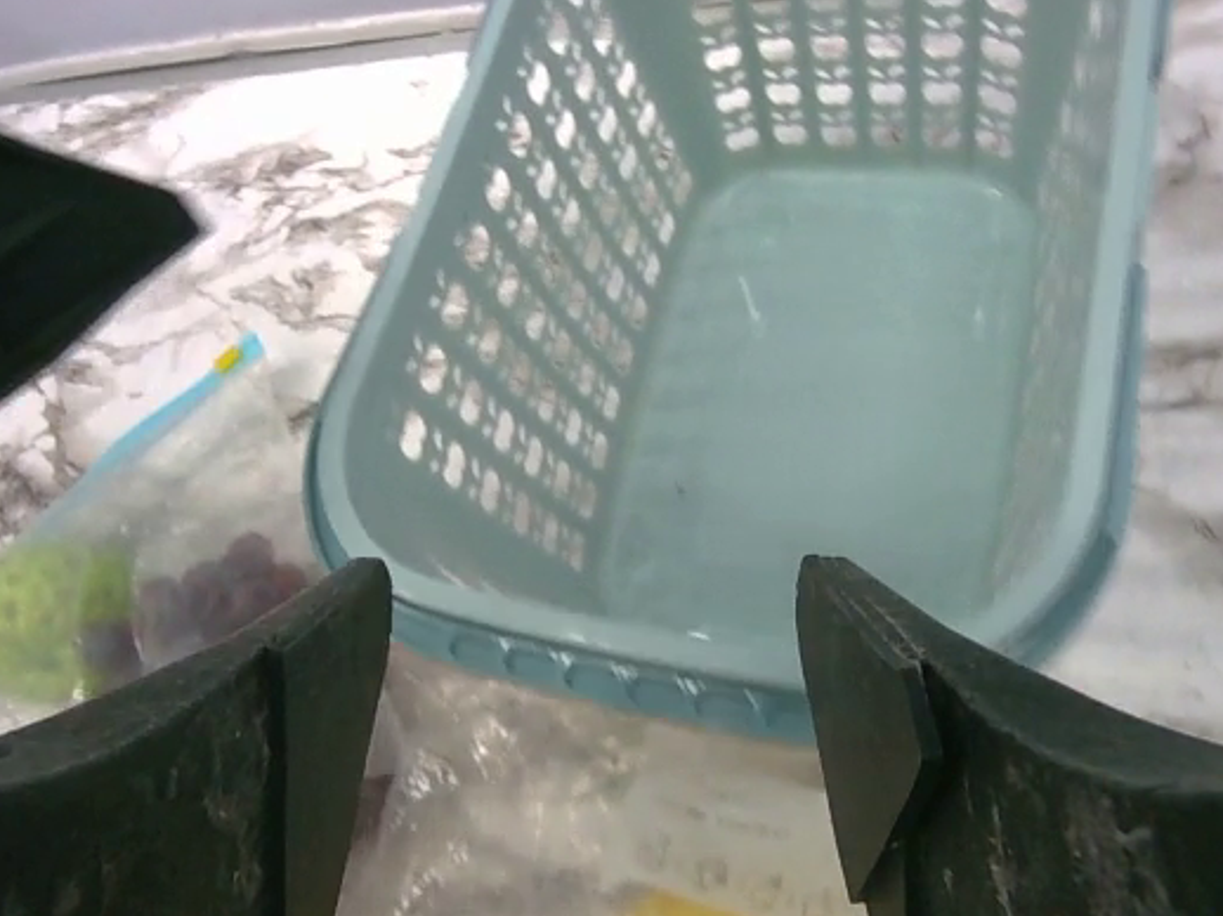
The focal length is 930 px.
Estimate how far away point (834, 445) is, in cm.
38.9
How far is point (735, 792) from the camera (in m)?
0.34
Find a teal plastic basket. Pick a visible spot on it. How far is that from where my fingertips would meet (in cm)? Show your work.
Where the fingertips would meet: pixel (592, 572), depth ≈ 14.9 cm
Teal plastic basket: pixel (763, 277), depth ≈ 43.1 cm
Forward = object depth - fingertip depth = 43.1 - 14.9 = 28.2 cm
Right of the fingertips ≈ 6.6 cm
Down from the fingertips ≈ -10.2 cm
Straight-line distance = √(forward² + right² + down²) = √(28.2² + 6.6² + (-10.2)²) = 30.7 cm
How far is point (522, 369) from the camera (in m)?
0.34
